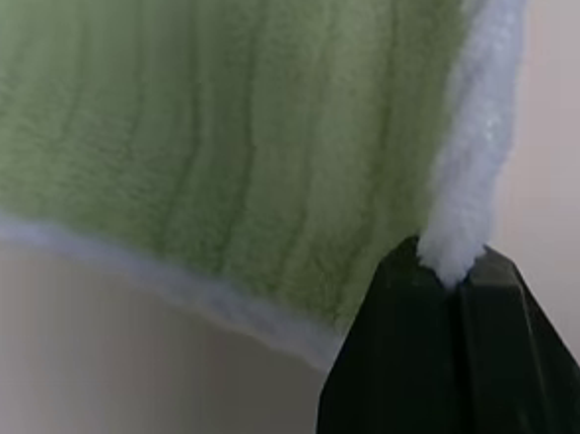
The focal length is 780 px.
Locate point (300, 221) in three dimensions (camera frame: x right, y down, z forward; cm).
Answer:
(0.2, 0.1, 15.5)

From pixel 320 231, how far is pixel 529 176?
5.6 centimetres

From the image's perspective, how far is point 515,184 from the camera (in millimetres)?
178

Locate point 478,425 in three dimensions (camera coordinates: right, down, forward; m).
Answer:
(0.018, 0.020, 0.074)

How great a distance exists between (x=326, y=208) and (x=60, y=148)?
2.19 inches

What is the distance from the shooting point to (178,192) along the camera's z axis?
160mm

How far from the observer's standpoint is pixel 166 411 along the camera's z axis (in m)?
0.202

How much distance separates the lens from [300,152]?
0.154m

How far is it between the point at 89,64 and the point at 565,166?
0.107m

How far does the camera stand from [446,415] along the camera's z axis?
3.00 inches

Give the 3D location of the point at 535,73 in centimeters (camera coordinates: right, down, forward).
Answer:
(5.6, -3.3, 17.2)

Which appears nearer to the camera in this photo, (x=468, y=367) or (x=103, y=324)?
(x=468, y=367)

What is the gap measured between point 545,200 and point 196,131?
82mm

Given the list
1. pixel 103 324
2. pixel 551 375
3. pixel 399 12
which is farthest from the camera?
pixel 103 324

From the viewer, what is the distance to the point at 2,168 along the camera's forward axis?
0.165 metres

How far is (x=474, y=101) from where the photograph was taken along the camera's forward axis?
10.5 cm

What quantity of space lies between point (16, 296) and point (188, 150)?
2.84 inches

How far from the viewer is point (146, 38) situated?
0.521ft

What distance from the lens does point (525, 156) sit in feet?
0.578

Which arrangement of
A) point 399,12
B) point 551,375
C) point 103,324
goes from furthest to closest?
point 103,324
point 399,12
point 551,375

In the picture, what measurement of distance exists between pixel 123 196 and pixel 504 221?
86 millimetres

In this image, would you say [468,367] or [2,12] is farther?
[2,12]

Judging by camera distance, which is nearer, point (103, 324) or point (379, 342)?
point (379, 342)
